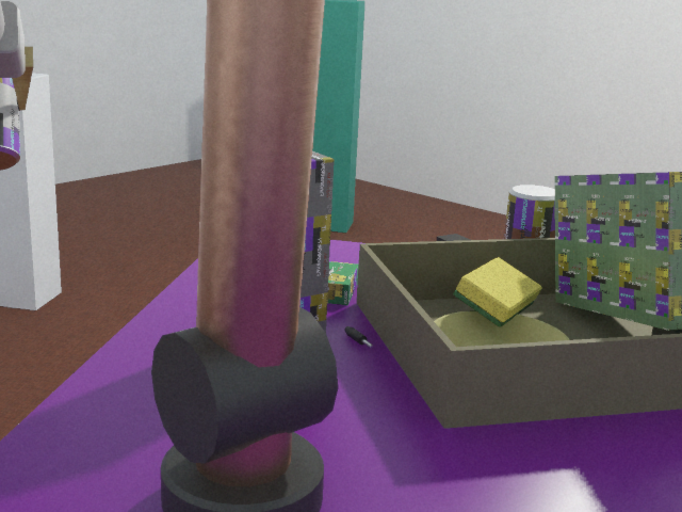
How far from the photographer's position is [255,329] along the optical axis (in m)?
0.567

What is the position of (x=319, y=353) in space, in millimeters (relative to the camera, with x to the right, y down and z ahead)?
(-15, 68, 608)

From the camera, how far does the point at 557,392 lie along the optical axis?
0.787m

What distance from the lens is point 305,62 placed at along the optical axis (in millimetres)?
516

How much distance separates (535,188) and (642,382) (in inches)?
14.89

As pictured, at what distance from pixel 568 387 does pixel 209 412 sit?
0.368 meters

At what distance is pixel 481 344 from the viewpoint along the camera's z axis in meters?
0.931

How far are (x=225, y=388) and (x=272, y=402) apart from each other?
0.038 meters

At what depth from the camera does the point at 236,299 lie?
559mm

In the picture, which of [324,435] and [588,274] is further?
[588,274]

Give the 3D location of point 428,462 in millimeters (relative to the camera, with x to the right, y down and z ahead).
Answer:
(72, 169, 716)

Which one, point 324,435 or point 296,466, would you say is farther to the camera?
point 324,435

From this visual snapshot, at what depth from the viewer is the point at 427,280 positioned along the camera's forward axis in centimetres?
105.0

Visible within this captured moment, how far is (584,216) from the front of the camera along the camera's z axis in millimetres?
987

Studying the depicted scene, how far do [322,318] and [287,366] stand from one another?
32.0 cm

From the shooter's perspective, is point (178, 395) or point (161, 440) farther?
point (161, 440)

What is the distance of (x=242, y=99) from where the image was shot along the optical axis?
20.17 inches
